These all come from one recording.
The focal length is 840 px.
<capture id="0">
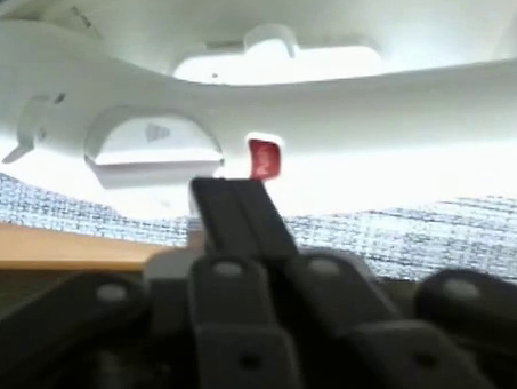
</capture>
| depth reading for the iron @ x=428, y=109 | 0.222 m. |
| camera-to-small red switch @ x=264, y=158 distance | 0.210 m. |
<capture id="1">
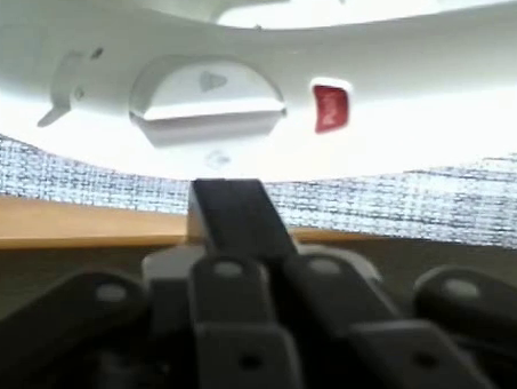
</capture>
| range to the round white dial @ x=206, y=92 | 0.184 m. |
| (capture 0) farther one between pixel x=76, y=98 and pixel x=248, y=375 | Pixel x=76, y=98. |
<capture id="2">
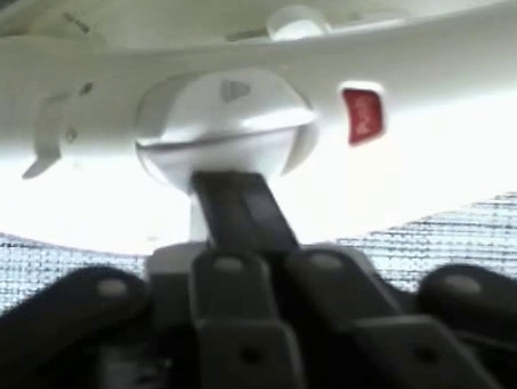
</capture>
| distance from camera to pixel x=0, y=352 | 0.103 m. |
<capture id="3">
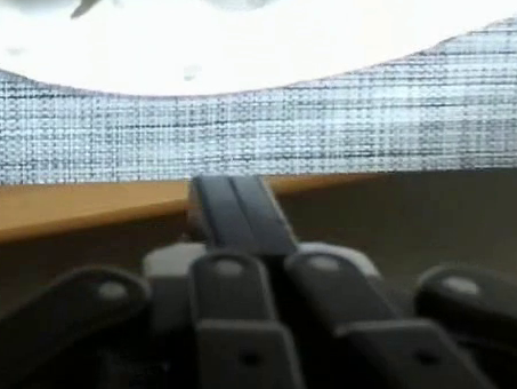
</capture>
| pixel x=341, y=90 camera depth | 0.349 m. |
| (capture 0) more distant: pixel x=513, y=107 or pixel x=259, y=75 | Pixel x=259, y=75. |
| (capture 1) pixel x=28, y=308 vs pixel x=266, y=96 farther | Pixel x=266, y=96. |
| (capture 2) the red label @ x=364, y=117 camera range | 0.171 m. |
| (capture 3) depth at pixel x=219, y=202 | 0.157 m. |
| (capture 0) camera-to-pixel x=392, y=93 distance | 0.222 m. |
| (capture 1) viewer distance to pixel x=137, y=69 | 0.197 m. |
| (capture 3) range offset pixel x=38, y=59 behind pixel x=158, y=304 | 0.100 m. |
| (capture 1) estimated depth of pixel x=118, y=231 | 0.332 m. |
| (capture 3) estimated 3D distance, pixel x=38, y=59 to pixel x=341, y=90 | 0.154 m. |
